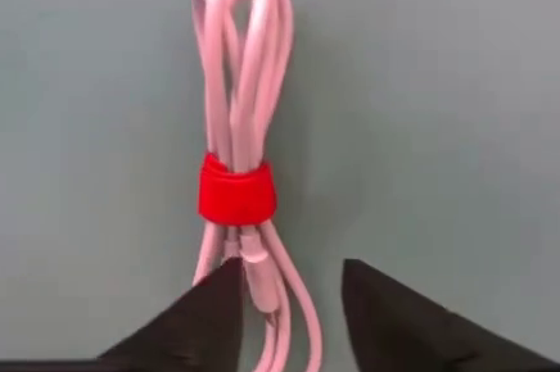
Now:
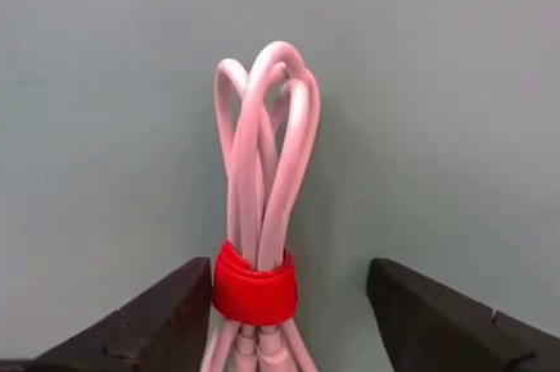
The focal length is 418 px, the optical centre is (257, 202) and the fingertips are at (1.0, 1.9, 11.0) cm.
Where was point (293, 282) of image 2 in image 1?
[271, 187]
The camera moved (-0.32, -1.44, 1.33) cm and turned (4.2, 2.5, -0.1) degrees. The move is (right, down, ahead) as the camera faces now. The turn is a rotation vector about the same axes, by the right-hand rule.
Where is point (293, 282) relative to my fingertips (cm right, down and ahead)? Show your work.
Match in image 1: (271, 187)
Lens distortion: small
Corrected for the turn = (271, 187) rotated by (-4.2, -2.5, 0.1) degrees = (253, 218)
Parallax in y = 218 - 282 = -64 px
Pixels from centre = 218 - 202 = 16 px
Depth = (focal length * move down - pixels from centre * move ahead) / parallax = (418 * (-1.44) - 16 * 1.33) / (-64) = (-601.92 - 21.28) / (-64) = -623.2 / (-64) = 9.7 cm
Right of the camera = (x - centre x) * depth / focal length = (293 - 257) * 9.7 / 418 = 0.8 cm
Down from the camera = (y - centre y) * depth / focal length = (282 - 202) * 9.7 / 418 = 1.9 cm
Offset = (right, down, depth) - fingertips = (0.8, 1.9, 9.7) - (1.0, 1.9, 11.0) = (-0.2, 0.0, -1.3) cm
Is that point where the fingertips would close? yes
